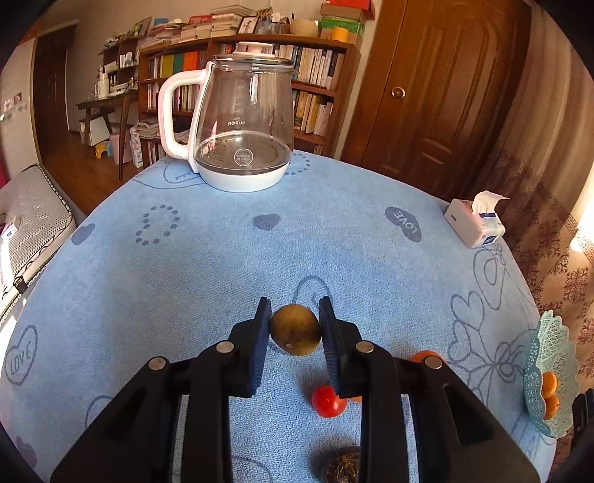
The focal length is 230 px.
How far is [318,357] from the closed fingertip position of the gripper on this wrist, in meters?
0.072

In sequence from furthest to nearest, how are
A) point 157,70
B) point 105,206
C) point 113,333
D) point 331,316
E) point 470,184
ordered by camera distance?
point 157,70
point 470,184
point 105,206
point 113,333
point 331,316

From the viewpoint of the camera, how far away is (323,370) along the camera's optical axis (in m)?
0.162

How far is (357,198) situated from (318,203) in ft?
0.248

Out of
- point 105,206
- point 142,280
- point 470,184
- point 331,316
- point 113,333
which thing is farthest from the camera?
point 470,184

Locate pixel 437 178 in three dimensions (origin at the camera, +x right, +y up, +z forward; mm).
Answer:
(829, 383, 1103)

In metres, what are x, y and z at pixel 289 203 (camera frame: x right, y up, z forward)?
(-0.007, 0.055, 0.302)

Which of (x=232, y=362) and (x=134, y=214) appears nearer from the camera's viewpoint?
(x=232, y=362)

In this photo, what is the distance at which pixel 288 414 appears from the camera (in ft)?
0.436

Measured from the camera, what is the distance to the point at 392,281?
0.777 feet

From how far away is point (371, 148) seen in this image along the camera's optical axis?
1181mm

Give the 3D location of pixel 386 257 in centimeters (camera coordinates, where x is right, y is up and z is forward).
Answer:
(11.2, -1.5, 26.2)

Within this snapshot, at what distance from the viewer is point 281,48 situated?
853 millimetres

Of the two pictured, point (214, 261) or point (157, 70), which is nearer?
point (214, 261)

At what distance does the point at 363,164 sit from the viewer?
1.264m

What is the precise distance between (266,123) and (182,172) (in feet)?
0.491

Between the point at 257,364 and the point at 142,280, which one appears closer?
the point at 257,364

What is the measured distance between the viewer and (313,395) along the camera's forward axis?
0.135 m

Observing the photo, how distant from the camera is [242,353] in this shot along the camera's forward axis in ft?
0.251

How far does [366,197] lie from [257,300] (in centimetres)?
25.1

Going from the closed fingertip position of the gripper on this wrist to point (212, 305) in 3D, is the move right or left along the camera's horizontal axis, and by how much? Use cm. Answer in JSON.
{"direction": "left", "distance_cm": 7.0}

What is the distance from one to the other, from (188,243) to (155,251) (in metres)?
0.037

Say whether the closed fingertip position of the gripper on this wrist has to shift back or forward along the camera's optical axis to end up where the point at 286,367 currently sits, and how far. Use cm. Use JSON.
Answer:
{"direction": "forward", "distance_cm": 2.9}

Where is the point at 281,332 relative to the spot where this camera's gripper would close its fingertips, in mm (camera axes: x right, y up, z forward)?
(-6, -9, -22)

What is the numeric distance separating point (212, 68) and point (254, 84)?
6.0 centimetres

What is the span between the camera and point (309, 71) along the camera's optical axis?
2.939ft

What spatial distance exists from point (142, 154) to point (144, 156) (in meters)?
0.048
